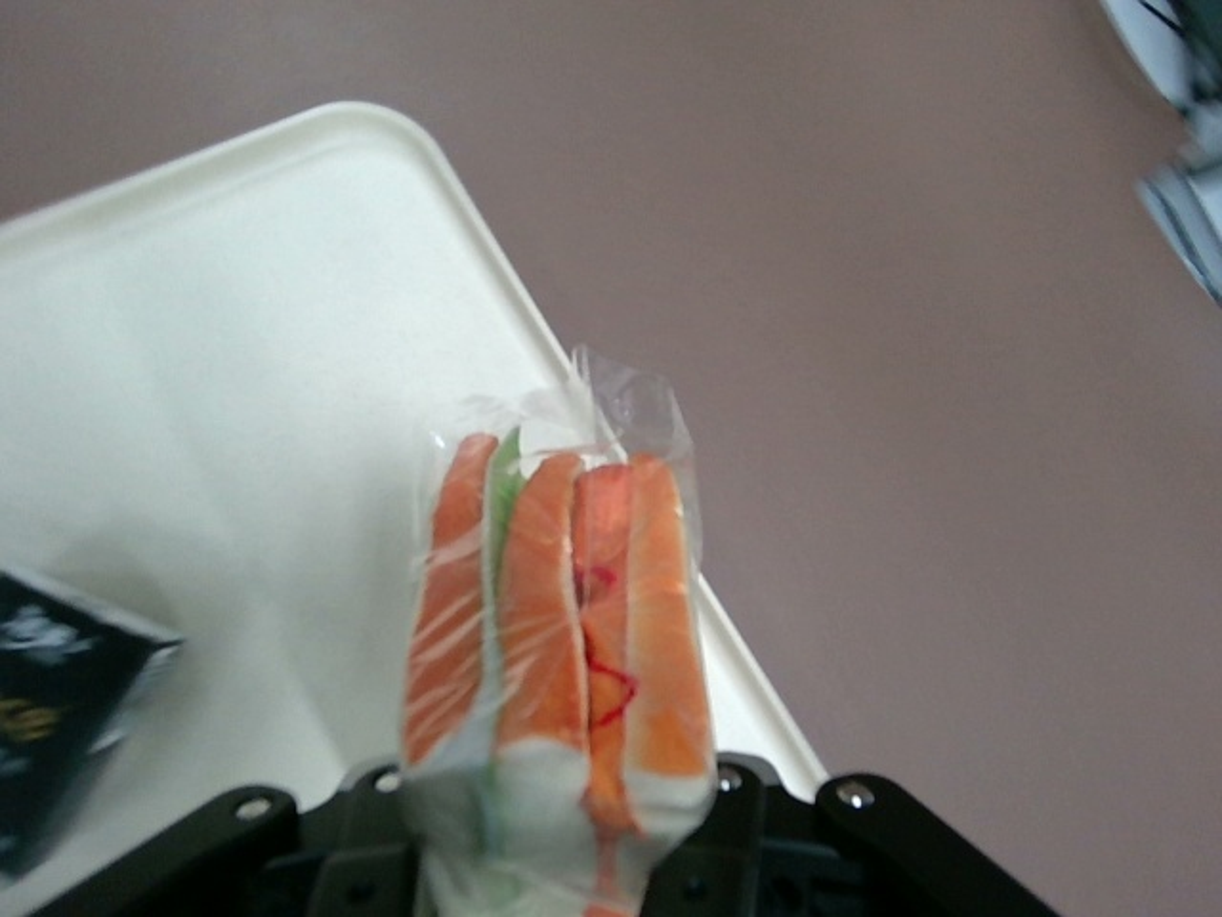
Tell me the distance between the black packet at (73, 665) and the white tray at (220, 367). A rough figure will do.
111 mm
